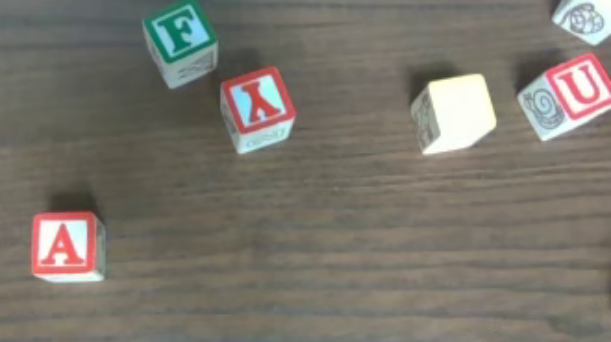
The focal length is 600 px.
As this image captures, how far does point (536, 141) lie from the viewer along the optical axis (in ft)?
1.17

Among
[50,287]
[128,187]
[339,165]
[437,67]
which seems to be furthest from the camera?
[437,67]

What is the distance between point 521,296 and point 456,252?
41 mm

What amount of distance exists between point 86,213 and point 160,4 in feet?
0.45

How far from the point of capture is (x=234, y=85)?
30.6 cm

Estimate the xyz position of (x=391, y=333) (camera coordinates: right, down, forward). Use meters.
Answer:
(0.044, 0.085, 0.314)

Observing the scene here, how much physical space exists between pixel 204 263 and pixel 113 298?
5.1cm

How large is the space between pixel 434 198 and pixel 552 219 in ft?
0.21

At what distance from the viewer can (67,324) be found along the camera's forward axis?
0.29m

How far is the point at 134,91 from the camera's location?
33.1 centimetres

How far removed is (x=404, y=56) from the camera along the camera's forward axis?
0.36 metres

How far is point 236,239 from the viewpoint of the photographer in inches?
12.43

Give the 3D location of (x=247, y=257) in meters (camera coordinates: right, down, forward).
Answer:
(-0.031, 0.046, 0.314)

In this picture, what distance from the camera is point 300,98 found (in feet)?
1.13

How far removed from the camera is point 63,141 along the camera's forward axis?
31.7 centimetres

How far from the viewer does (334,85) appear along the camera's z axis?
13.73 inches

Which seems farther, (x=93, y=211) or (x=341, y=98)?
(x=341, y=98)

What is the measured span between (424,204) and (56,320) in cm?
20.5

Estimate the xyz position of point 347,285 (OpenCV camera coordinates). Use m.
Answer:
(0.021, 0.061, 0.318)

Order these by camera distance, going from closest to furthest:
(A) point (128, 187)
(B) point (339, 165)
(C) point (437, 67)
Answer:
1. (A) point (128, 187)
2. (B) point (339, 165)
3. (C) point (437, 67)

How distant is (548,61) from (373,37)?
101mm

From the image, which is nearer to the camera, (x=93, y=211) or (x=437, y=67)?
(x=93, y=211)
